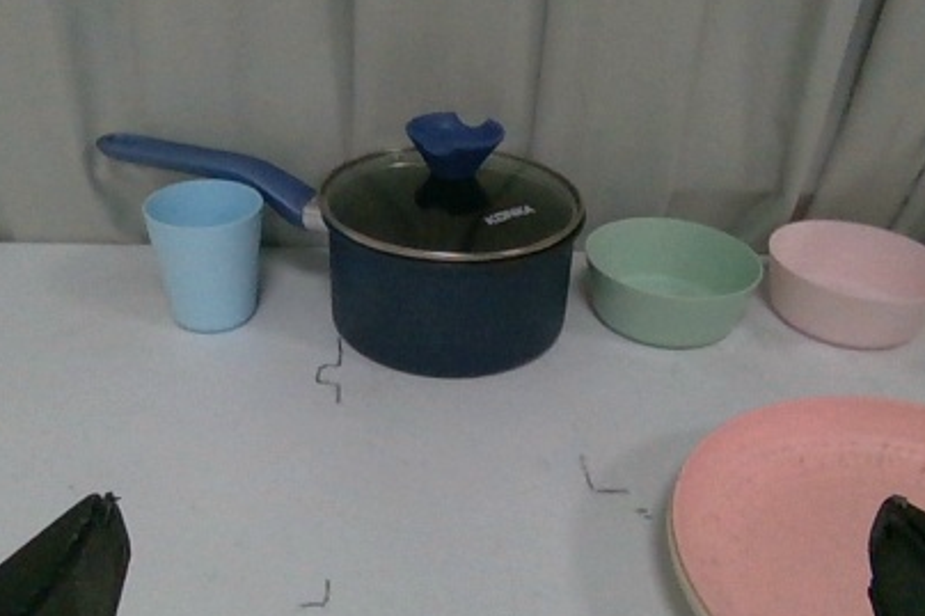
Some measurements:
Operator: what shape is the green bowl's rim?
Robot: the green bowl's rim is round.
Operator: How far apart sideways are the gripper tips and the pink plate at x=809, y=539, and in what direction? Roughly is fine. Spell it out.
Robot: right nineteen centimetres
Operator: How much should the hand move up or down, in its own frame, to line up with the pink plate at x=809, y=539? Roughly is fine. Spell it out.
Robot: down twenty-five centimetres
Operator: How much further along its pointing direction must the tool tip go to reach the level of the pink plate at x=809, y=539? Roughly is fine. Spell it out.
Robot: twenty-five centimetres
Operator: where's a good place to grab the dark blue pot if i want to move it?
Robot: by its long blue handle
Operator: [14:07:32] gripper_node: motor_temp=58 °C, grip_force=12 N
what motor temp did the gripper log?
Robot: 58 °c
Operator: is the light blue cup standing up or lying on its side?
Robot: standing upright
